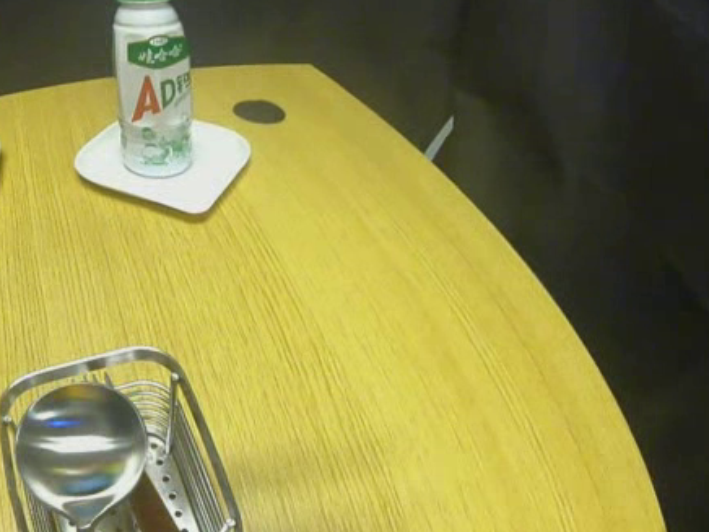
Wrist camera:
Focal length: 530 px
Which one's nearer, the bottle at column 153, row 78 or the white coaster at column 210, row 181? bottle
Which one's nearer, point column 511, row 396 or the metal spoon at column 80, row 444? metal spoon at column 80, row 444
Which one's nearer, point column 207, row 155 or point column 513, row 505? point column 513, row 505
Which one's nearer, point column 59, row 147 or point column 283, row 18? point column 59, row 147
